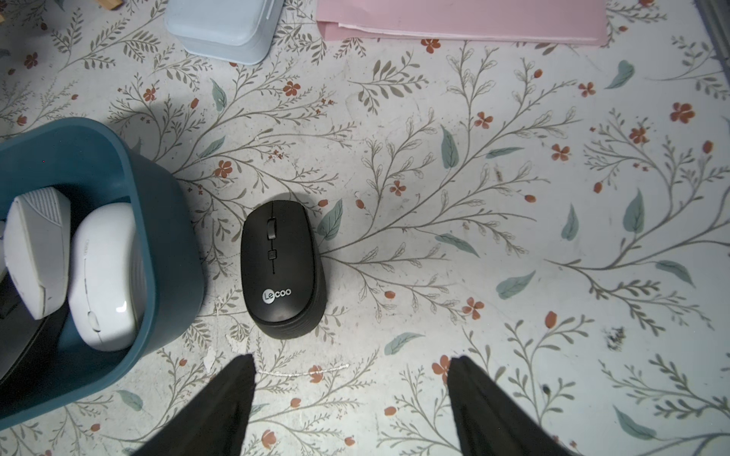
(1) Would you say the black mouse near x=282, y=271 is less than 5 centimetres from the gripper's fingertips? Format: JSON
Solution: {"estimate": false}
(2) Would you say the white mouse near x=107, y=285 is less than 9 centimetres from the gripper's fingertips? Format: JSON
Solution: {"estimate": false}
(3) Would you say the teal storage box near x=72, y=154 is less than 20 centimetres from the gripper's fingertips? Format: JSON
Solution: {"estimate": false}
